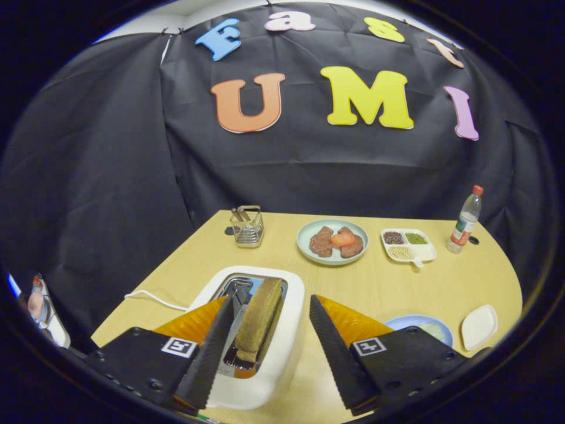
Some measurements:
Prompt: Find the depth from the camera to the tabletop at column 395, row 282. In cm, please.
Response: 35.5

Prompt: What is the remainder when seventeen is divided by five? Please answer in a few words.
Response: The remainder is two.

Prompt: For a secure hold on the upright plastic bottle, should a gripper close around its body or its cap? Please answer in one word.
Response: Body

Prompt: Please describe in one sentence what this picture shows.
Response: Two gripper jaws reach toward a white toaster holding a slice of bread on a light wooden table, with plates of food, a divided dish, a small wire basket and a plastic bottle also on the table, and colourful letters on a black backdrop behind it.

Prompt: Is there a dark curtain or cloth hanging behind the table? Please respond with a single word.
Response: Yes

